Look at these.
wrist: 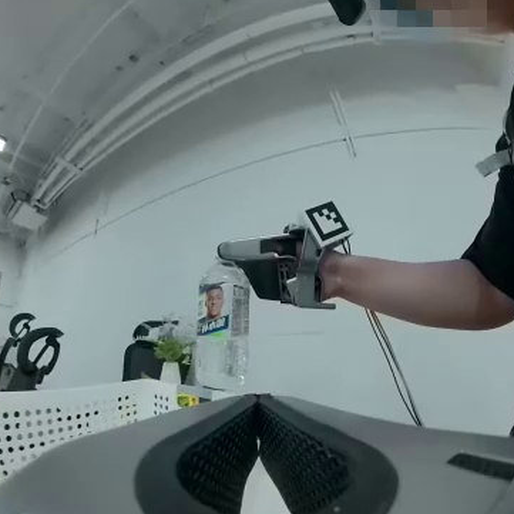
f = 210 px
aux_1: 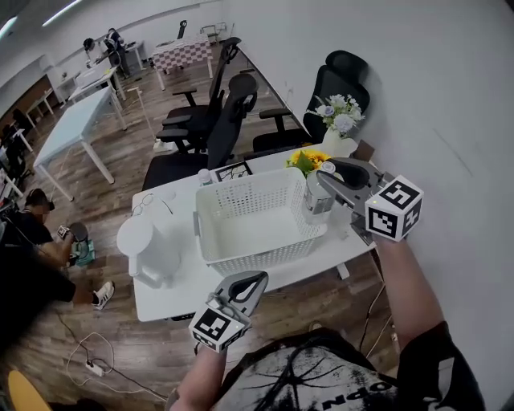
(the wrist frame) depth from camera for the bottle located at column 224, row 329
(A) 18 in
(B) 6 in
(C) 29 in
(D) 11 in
D
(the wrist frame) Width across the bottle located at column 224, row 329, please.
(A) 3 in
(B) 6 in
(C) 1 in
A
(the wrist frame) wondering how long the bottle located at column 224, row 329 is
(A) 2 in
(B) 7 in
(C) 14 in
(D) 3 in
B
